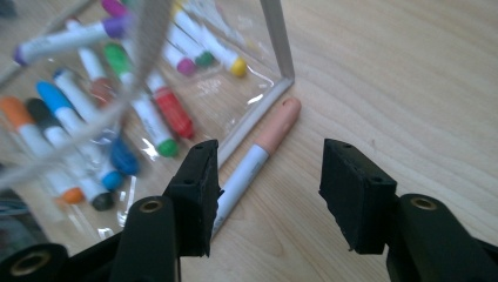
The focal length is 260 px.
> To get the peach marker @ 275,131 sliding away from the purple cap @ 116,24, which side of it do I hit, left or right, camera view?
left
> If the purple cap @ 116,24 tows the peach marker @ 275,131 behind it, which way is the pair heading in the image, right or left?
left
